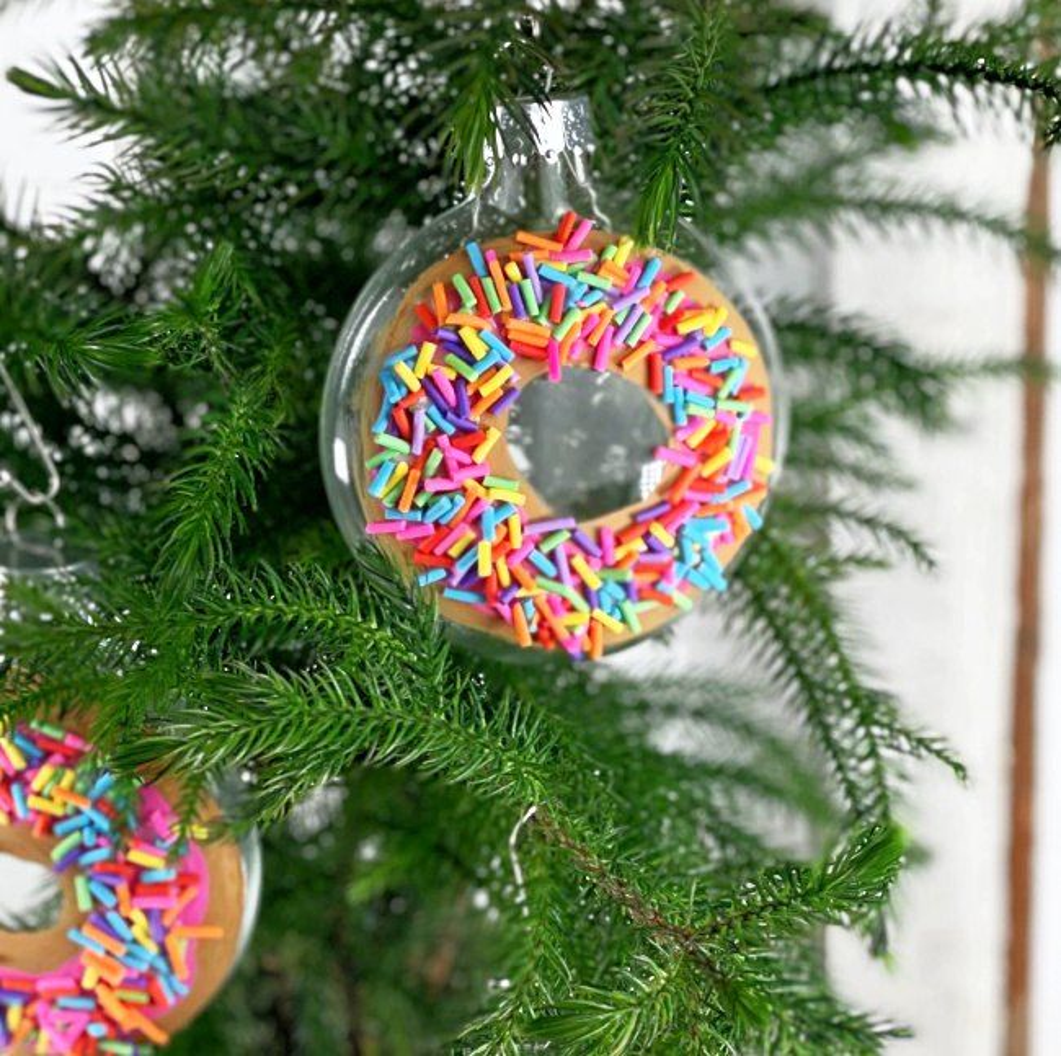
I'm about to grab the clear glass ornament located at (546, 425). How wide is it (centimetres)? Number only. 7.3
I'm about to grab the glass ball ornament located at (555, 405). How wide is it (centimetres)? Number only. 7.6
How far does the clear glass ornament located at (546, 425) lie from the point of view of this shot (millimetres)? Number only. 367
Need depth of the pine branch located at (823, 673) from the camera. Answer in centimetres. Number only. 39.8
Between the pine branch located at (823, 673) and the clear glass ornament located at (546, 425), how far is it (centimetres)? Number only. 7.7
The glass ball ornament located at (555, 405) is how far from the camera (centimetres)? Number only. 36.7
